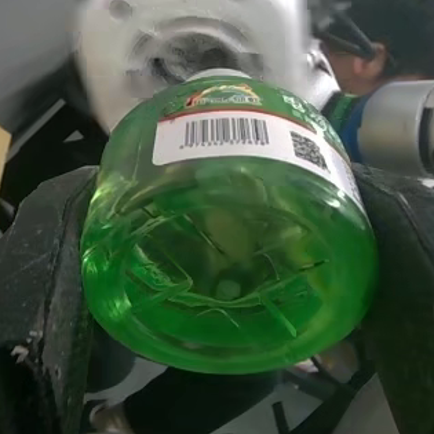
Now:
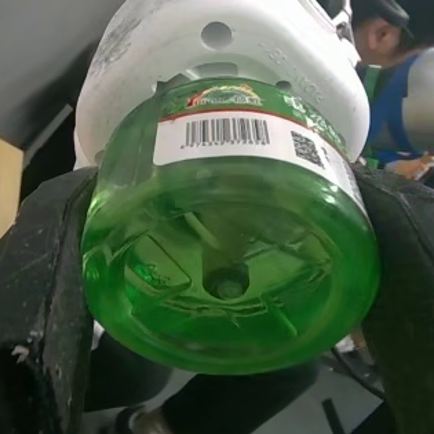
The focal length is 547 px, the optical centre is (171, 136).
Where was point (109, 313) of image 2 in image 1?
on the gripper
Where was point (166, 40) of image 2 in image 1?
moved
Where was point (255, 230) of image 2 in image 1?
on the gripper
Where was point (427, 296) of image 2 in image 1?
on the gripper
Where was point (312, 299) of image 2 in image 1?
on the gripper
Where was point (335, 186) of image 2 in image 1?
on the gripper
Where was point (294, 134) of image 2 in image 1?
on the gripper
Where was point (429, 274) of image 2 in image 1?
on the gripper
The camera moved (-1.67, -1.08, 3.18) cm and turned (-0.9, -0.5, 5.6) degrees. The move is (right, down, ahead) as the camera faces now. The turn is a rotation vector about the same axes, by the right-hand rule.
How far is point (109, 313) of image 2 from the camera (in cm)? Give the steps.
Same point in image 1: it moves with the camera, so can't triangulate
Depth: about 8.4 cm
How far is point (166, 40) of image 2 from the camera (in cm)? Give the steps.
Same point in image 1: it moved, so can't triangulate
Depth: about 10.0 cm
